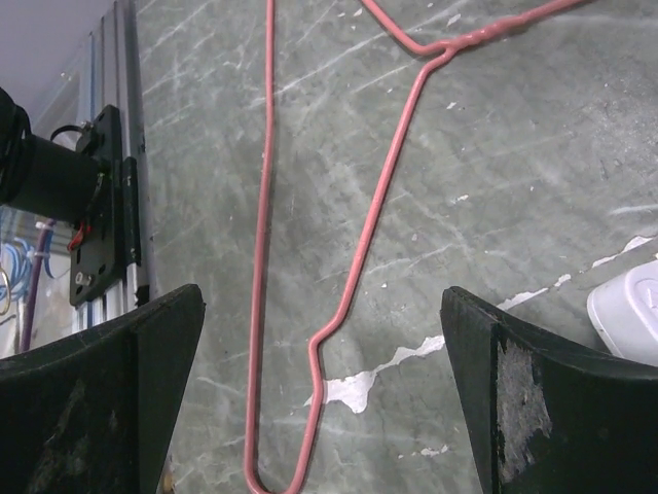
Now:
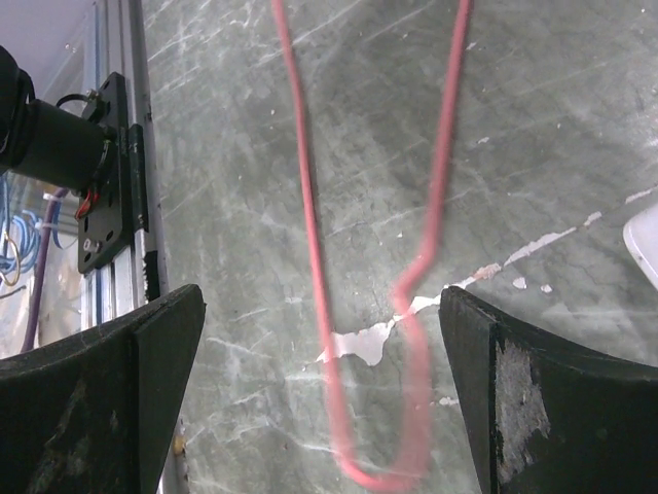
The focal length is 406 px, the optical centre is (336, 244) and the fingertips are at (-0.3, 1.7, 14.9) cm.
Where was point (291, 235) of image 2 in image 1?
[279, 278]
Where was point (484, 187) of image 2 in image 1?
[463, 244]
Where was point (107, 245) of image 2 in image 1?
[99, 278]
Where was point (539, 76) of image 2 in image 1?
[513, 139]
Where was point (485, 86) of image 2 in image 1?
[464, 146]
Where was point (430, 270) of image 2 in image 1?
[412, 321]
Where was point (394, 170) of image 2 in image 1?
[379, 221]
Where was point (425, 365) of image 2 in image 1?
[407, 416]
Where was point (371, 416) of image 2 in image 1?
[356, 463]
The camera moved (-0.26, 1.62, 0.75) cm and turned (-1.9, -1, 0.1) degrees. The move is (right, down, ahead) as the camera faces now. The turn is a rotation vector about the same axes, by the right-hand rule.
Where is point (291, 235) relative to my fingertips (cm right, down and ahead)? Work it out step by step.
Match in image 1: (279, 278)
Lens distortion: small
Corrected for the turn = (279, 278) rotated by (1.9, 1, -0.1) degrees = (286, 265)
Shift in y = 265 - 235 = 30 px
Pixels from centre = 265 - 244 = 21 px
Depth = (focal length * move down - pixels from centre * move ahead) / shift = (406 * 1.62 - 21 * 0.75) / 30 = (657.72 - 15.75) / 30 = 641.97 / 30 = 21.4 cm
Right of the camera = (x - centre x) * depth / focal length = (291 - 336) * 21.4 / 406 = -2.4 cm
Down from the camera = (y - centre y) * depth / focal length = (235 - 244) * 21.4 / 406 = -0.5 cm
Offset = (right, down, depth) - fingertips = (-2.4, -0.5, 21.4) - (-0.3, 1.7, 14.9) = (-2.1, -2.2, 6.5) cm
Between the fingers? no
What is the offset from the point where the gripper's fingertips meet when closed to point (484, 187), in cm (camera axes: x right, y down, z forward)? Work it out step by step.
Match in image 1: (463, 244)
Lens distortion: small
Corrected for the turn = (463, 244) rotated by (1.9, 1, -0.1) degrees = (471, 230)
Shift in y = 230 - 187 = 43 px
Pixels from centre = 230 - 244 = -14 px
Depth = (focal length * move down - pixels from centre * move ahead) / shift = (406 * 1.62 - (-14) * 0.75) / 43 = (657.72 - (-10.5)) / 43 = 668.22 / 43 = 15.5 cm
Right of the camera = (x - centre x) * depth / focal length = (484 - 336) * 15.5 / 406 = 5.7 cm
Down from the camera = (y - centre y) * depth / focal length = (187 - 244) * 15.5 / 406 = -2.2 cm
Offset = (right, down, depth) - fingertips = (5.7, -2.2, 15.5) - (-0.3, 1.7, 14.9) = (6.0, -3.9, 0.6) cm
Between the fingers? no
